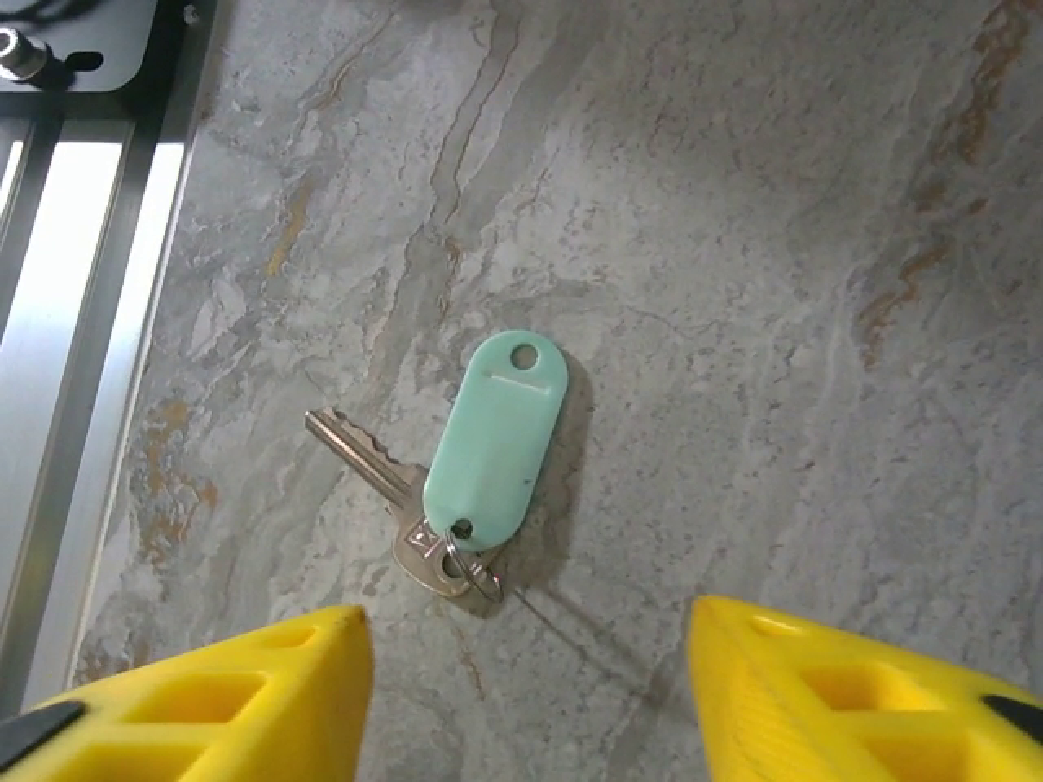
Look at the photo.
Prompt: Give me the width of the smooth oblong mint-green tag at (506,411), please. I need it in centimetres. Number only.
Response: 2.2

Prompt: From where this photo was taken, how far away is the key at (418,549) in centimetres? Number only.
Response: 13.4

Prompt: Work out how long the smooth oblong mint-green tag at (506,411) is. I need it in centimetres. Number only.
Response: 4.8

